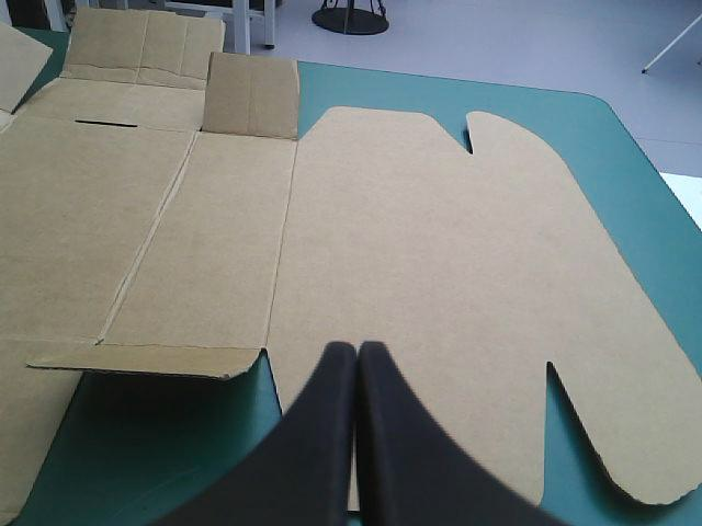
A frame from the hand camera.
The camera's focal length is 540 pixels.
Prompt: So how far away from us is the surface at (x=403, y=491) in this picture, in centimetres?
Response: 7

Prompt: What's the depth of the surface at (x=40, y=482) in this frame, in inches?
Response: 10

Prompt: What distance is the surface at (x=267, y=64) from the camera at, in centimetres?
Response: 53

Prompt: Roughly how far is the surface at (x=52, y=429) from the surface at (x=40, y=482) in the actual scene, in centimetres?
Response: 3

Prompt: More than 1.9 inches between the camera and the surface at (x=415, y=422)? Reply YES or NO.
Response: YES

